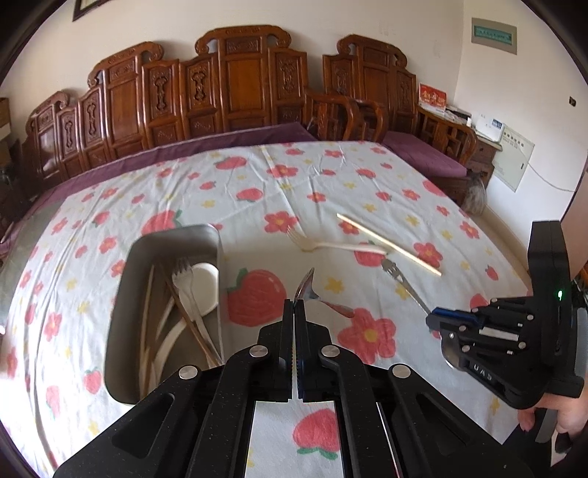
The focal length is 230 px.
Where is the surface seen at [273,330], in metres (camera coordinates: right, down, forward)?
(-0.009, 0.035, 0.095)

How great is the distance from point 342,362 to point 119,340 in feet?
0.723

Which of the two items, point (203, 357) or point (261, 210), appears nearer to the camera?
point (203, 357)

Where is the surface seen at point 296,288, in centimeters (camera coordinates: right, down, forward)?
(0.3, 4.5, 26.8)

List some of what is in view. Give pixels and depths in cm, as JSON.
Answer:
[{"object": "steel bin", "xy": [147, 253], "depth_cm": 25.7}]

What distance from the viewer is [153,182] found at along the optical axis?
0.450 meters

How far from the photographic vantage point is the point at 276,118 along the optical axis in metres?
1.088

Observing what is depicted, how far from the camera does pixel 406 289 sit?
0.879 feet

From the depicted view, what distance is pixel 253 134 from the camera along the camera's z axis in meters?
0.988

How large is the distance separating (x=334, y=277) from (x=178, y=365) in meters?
0.211

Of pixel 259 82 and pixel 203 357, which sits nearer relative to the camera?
pixel 203 357

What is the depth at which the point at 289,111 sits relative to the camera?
42.56 inches

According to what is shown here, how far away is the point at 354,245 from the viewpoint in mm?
316

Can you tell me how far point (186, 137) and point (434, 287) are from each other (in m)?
1.262

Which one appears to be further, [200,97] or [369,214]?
[200,97]

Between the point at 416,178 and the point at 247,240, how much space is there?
461 millimetres

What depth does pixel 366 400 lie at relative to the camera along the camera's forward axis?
0.052m

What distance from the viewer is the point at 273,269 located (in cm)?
28.6
